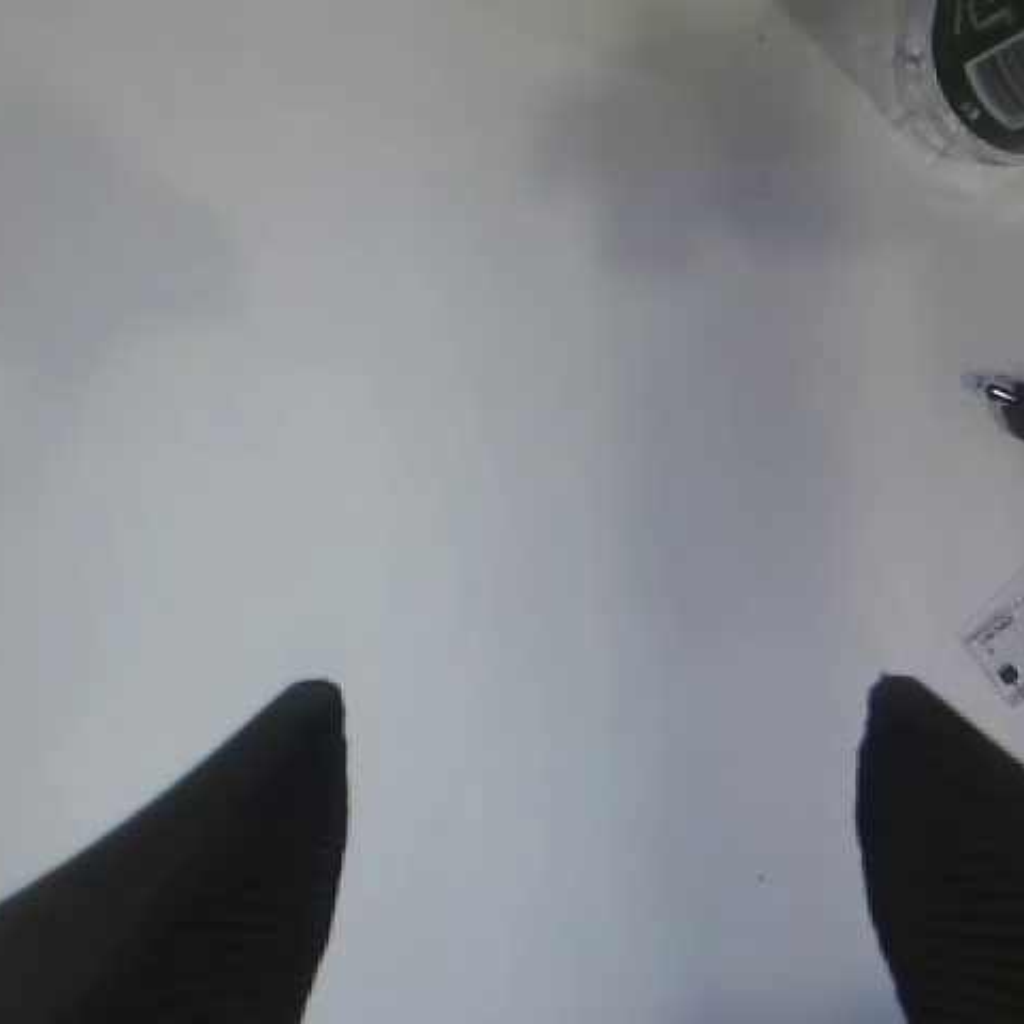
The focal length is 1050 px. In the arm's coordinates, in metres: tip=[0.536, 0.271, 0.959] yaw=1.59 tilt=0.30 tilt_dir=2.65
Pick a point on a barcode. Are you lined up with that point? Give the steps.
Barcode: pixel (1014, 75)
Spot straight below the gripper: (499, 521)
Offset right in the picture ≈ 0.117 m
Offset up in the picture ≈ 0.113 m
Picture right, in the arm's axes = (cos(yaw), sin(yaw)) = (cos(1.59), sin(1.59)) = (-0.019, 1.000)
Picture up, in the arm's axes = (-sin(yaw), cos(yaw)) = (-1.000, -0.019)
Move = offset right · picture right + offset up · picture up = 0.117 · (-0.019, 1.000) + 0.113 · (-1.000, -0.019) = (-0.115, 0.115) m
New position = tip + move = (0.536, 0.271) + (-0.115, 0.115) = (0.421, 0.386) m
Length of the move = √((-0.115)² + 0.115²) = 0.163 m
Lined up (within 0.02 m)? 0.163 ≥ 0.02, so no
